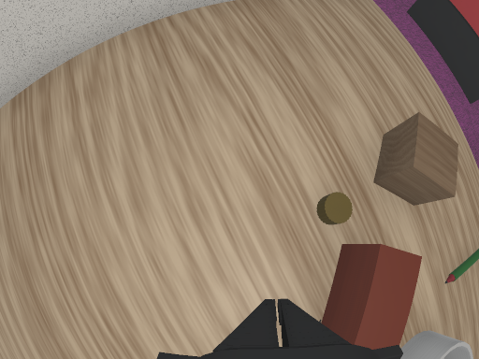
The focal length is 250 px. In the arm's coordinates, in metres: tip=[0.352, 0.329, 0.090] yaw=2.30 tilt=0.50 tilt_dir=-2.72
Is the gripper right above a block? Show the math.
Block: pixel (371, 294)
Spot straight below the gripper: (259, 285)
Gap right in the picture ≈ 0.061 m
Gap up in the picture ≈ -0.002 m
Picture right, in the arm's axes = (cos(yaw), sin(yaw)) = (cos(2.30), sin(2.30)) = (-0.666, 0.746)
Picture up, in the arm's axes = (-sin(yaw), cos(yaw)) = (-0.746, -0.666)
Move = gap right * picture right + gap up * picture up = 0.061 * (-0.666, 0.746) + (-0.002) * (-0.746, -0.666) = (-0.039, 0.047) m
Goal = tip + move = (0.352, 0.329) + (-0.039, 0.047) = (0.313, 0.376) m
Length of the move = sqrt((-0.039)^2 + 0.047^2) = 0.061 m
Lined up (within 0.02 m)? 0.061 >= 0.02, so no
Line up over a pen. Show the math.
Pen: pixel (469, 262)
Spot straight below the gripper: (259, 285)
Gap right in the picture ≈ 0.239 m
Gap up in the picture ≈ 0.001 m
Picture right, in the arm's axes = (cos(yaw), sin(yaw)) = (cos(2.30), sin(2.30)) = (-0.666, 0.746)
Picture up, in the arm's axes = (-sin(yaw), cos(yaw)) = (-0.746, -0.666)
Move = gap right * picture right + gap up * picture up = 0.239 * (-0.666, 0.746) + 0.001 * (-0.746, -0.666) = (-0.160, 0.178) m
Goal = tip + move = (0.352, 0.329) + (-0.160, 0.178) = (0.192, 0.507) m
Length of the move = sqrt((-0.160)^2 + 0.178^2) = 0.239 m
Lined up to begin with (within 0.02 m)? 0.239 >= 0.02, so no
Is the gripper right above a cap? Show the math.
Cap: pixel (334, 208)
Spot straight below the gripper: (259, 285)
Gap right in the picture ≈ 0.054 m
Gap up in the picture ≈ 0.056 m
Picture right, in the arm's axes = (cos(yaw), sin(yaw)) = (cos(2.30), sin(2.30)) = (-0.666, 0.746)
Picture up, in the arm's axes = (-sin(yaw), cos(yaw)) = (-0.746, -0.666)
Move = gap right * picture right + gap up * picture up = 0.054 * (-0.666, 0.746) + 0.056 * (-0.746, -0.666) = (-0.078, 0.003) m
Goal = tip + move = (0.352, 0.329) + (-0.078, 0.003) = (0.274, 0.332) m
Length of the move = sqrt((-0.078)^2 + 0.003^2) = 0.078 m
Lined up (within 0.02 m)? 0.078 >= 0.02, so no
